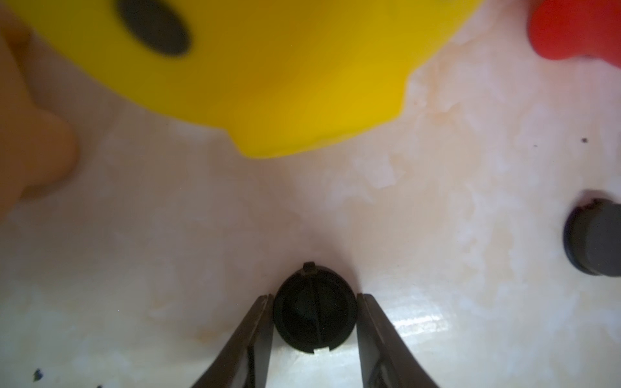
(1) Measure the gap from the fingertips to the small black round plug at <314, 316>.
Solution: 0.3 centimetres
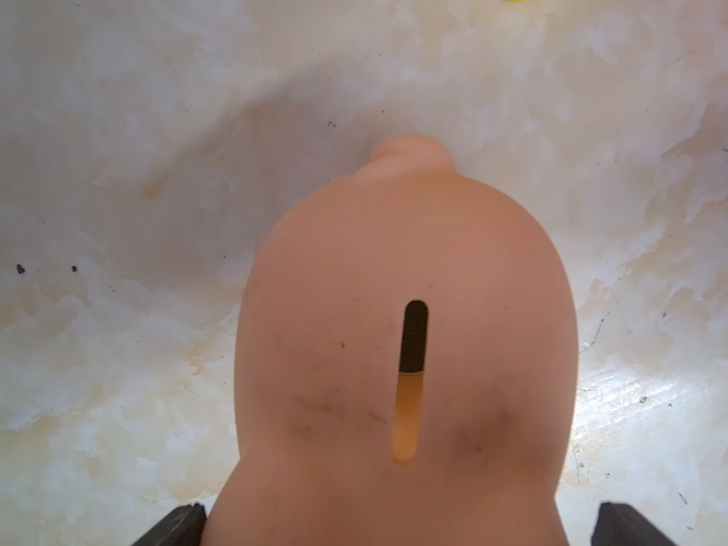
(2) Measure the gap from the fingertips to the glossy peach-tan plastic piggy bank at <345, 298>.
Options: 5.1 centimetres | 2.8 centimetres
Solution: 5.1 centimetres
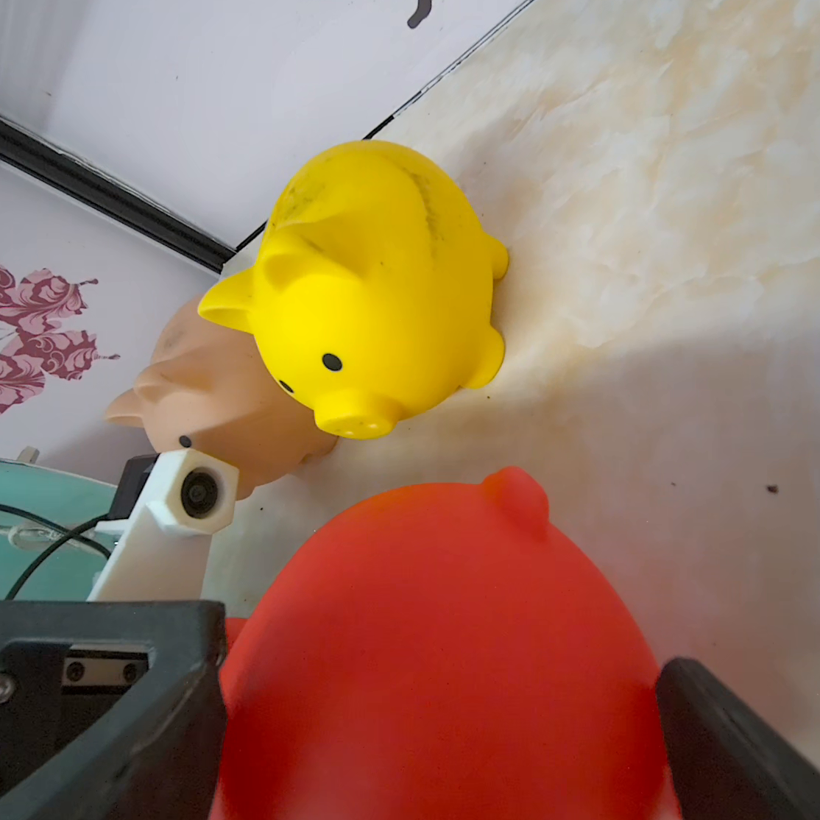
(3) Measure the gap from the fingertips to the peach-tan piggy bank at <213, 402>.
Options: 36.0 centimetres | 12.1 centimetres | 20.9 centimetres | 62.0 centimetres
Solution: 20.9 centimetres
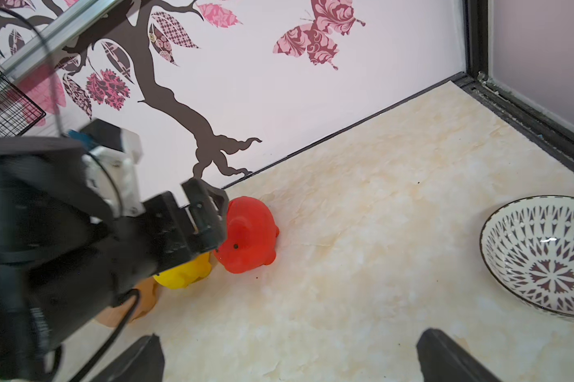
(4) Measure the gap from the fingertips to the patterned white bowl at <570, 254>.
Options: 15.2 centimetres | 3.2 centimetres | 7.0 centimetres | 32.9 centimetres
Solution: 32.9 centimetres
